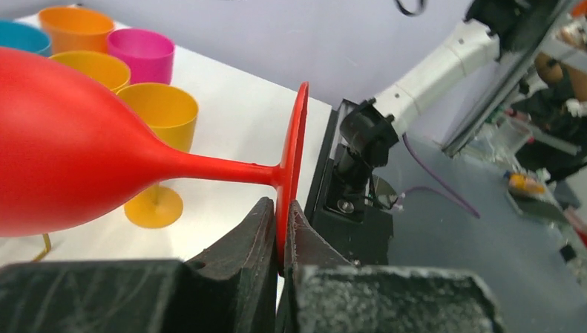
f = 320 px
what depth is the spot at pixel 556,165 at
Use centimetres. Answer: around 138.6cm
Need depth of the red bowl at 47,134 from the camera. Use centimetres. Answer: around 11.0cm
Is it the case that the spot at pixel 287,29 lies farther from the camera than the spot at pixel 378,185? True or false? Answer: true
